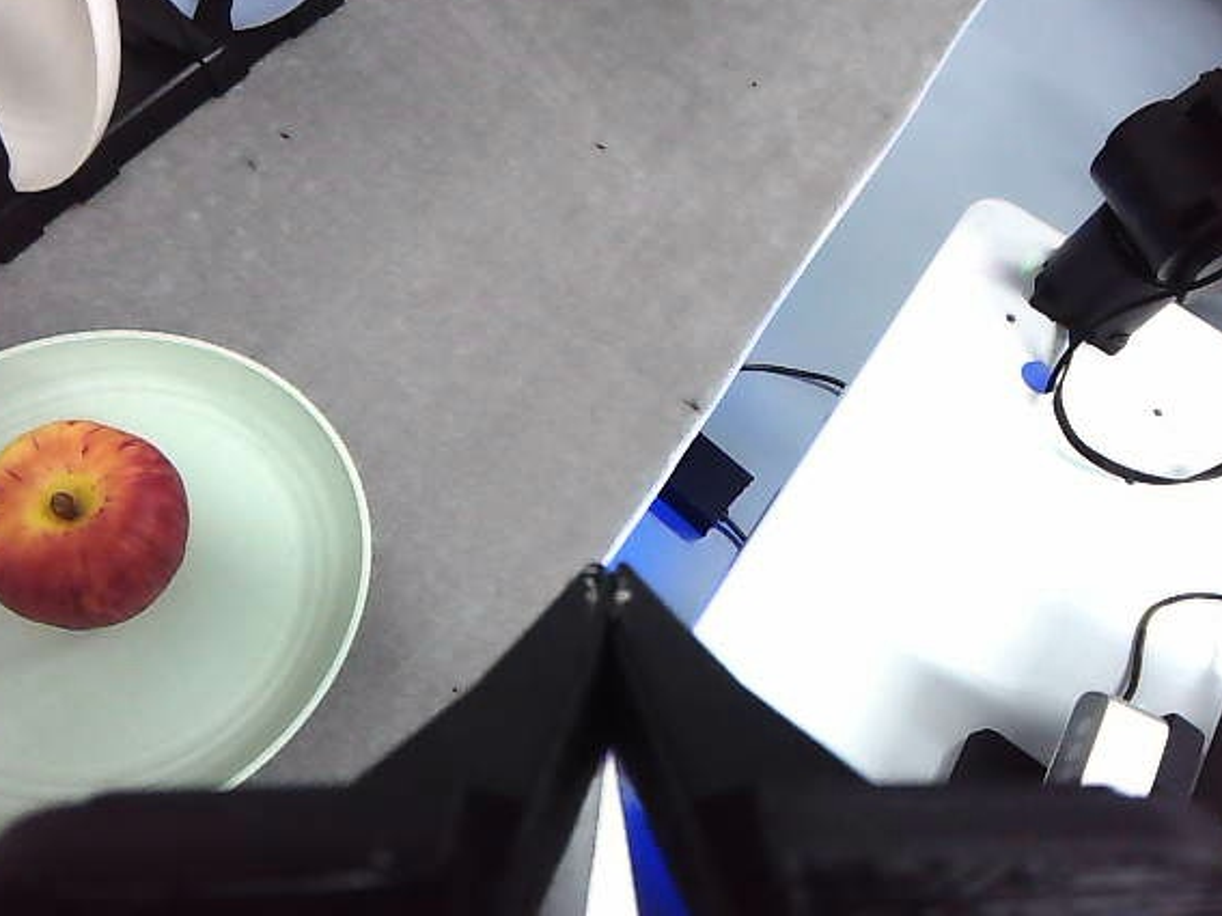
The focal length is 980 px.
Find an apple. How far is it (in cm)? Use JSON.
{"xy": [80, 507], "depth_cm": 33.4}
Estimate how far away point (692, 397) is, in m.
0.481
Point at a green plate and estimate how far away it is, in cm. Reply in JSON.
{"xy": [26, 716], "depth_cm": 36.0}
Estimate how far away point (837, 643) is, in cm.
44.0
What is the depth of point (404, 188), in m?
0.503
